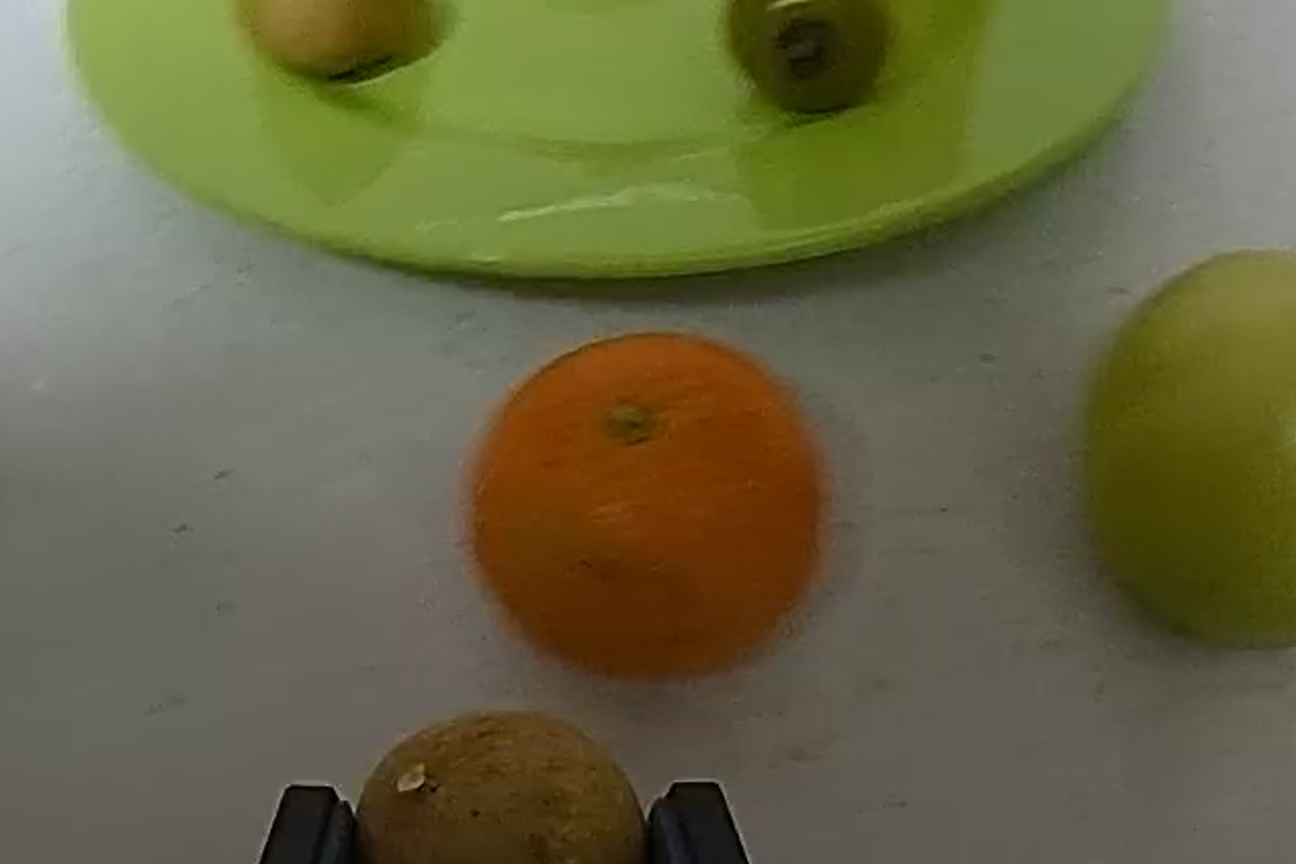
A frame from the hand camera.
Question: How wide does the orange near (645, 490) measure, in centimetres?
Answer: 3.9 centimetres

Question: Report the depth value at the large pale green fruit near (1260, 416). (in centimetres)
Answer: 12.3 centimetres

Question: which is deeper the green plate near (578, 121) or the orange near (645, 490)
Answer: the green plate

